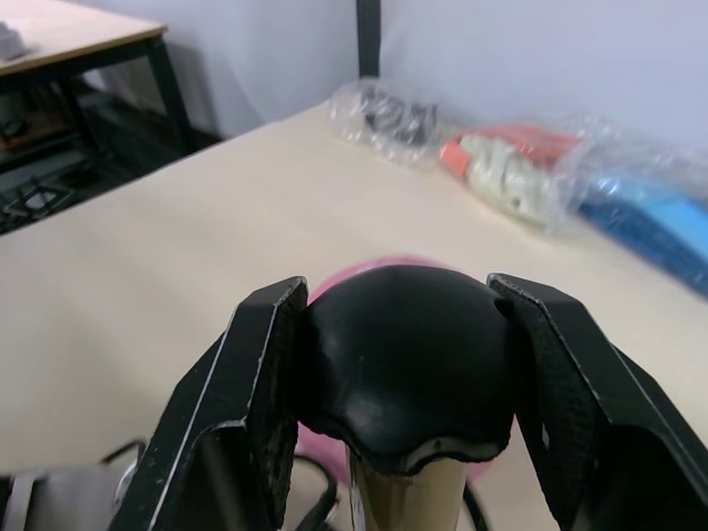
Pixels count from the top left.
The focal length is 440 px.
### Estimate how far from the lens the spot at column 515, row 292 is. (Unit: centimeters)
8.4

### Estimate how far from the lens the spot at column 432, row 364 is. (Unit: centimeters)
7.0

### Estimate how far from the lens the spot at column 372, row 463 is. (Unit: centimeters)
6.5

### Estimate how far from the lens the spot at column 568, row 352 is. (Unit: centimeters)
6.4

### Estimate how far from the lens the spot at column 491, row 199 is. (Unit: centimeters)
59.6

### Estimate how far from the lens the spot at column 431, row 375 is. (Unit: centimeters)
6.9

